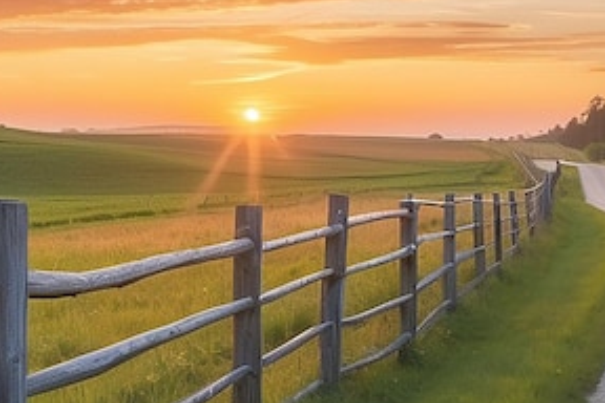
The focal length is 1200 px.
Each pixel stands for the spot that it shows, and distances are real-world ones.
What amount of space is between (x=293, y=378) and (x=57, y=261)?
13269mm

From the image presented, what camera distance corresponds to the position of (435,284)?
15988 millimetres

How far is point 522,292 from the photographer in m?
17.6

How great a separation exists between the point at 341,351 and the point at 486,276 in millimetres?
8047

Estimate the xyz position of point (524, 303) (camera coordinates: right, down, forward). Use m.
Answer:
(3.07, 1.42, 16.37)

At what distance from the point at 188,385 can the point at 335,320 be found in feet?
4.20

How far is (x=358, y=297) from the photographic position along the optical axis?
13.8 m

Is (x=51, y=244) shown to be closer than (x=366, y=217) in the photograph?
No

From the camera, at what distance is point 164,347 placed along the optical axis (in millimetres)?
10881

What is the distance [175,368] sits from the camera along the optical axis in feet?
32.3

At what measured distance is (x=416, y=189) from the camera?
71038 mm

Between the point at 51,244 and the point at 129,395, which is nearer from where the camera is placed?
the point at 129,395

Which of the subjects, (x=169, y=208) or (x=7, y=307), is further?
(x=169, y=208)

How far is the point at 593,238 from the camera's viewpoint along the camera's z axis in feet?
97.4

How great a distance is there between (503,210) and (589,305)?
6.48m

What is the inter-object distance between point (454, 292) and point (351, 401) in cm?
532

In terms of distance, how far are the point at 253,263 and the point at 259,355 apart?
0.67 meters

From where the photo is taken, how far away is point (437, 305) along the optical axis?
47.1 ft

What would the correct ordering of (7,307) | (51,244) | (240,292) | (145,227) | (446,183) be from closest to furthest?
(7,307)
(240,292)
(51,244)
(145,227)
(446,183)

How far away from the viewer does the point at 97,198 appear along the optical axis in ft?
217

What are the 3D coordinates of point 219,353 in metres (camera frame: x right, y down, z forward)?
(-0.73, 1.36, 10.82)

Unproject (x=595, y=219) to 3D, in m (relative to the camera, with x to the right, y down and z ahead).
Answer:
(9.89, 0.60, 39.68)

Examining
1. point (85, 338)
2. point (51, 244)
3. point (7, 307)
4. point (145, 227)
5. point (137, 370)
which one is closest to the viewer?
point (7, 307)
